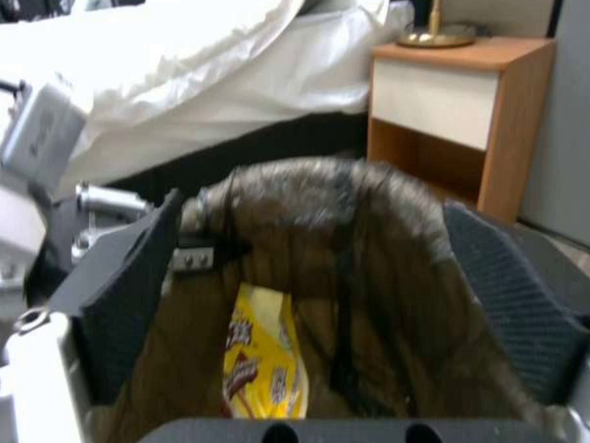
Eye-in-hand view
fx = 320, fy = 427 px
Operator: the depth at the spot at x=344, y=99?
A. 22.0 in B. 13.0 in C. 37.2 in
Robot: C
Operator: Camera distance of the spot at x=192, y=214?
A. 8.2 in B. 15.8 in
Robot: A
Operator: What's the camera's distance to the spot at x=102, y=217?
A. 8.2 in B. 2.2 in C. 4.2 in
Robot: A
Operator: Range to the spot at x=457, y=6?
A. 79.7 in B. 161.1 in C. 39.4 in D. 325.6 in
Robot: C
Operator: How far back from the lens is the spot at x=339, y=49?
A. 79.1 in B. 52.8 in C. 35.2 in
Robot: C
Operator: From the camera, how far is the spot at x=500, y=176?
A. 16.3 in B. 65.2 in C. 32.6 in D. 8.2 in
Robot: C
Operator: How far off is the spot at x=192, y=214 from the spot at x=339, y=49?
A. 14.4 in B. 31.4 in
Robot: B
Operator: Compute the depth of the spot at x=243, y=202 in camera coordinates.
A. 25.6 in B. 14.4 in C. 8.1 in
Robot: C
